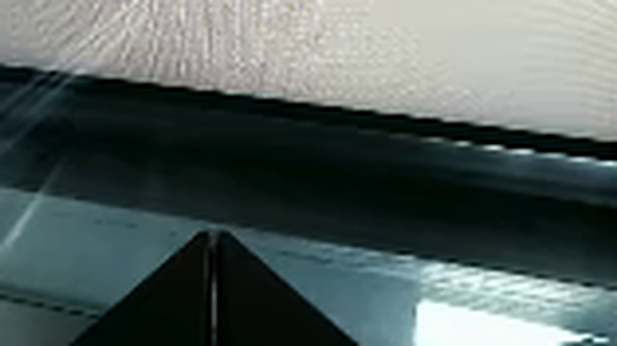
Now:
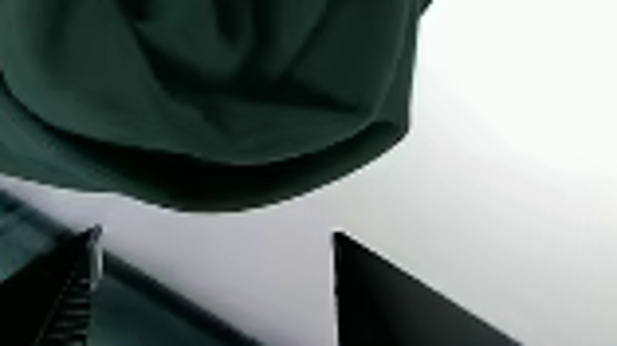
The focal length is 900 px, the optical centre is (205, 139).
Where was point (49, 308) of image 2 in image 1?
on the gripper
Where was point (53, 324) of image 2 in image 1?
on the gripper
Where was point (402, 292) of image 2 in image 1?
on the gripper
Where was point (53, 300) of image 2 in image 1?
on the gripper
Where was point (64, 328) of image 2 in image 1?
on the gripper
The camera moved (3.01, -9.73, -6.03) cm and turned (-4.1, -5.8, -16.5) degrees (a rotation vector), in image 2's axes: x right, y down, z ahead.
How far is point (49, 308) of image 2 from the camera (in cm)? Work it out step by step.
In image 1: it moves with the camera, so can't triangulate
Estimated depth ≈ 15.7 cm
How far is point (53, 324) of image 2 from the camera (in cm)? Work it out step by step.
In image 1: it moves with the camera, so can't triangulate
Estimated depth ≈ 16.0 cm
